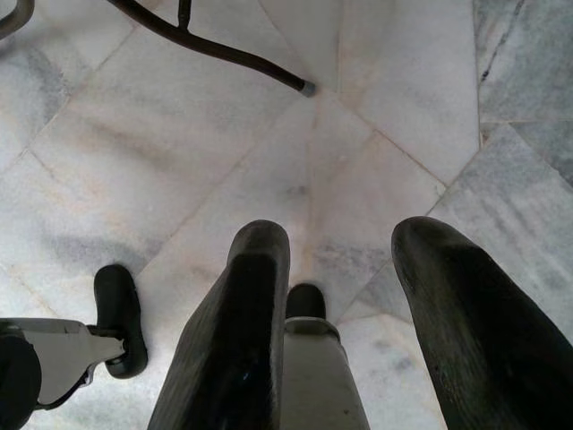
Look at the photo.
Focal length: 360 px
From the camera's viewpoint, the farther of the spot at (440, 277) and the tiled floor located at (179, 133) is the tiled floor located at (179, 133).
In this photo, of the spot at (420, 267) and the spot at (211, 223), the one closer to the camera is the spot at (420, 267).
Relative to the camera, the spot at (513, 193) sits at a depth of 63.8 centimetres.
From where the picture was taken, the spot at (232, 120) is about 65.3 centimetres away.
The estimated distance from the tiled floor located at (179, 133) to the spot at (420, 267) is 63.3 centimetres.
As far as I can tell, the spot at (181, 106) is 65.8 centimetres from the camera.
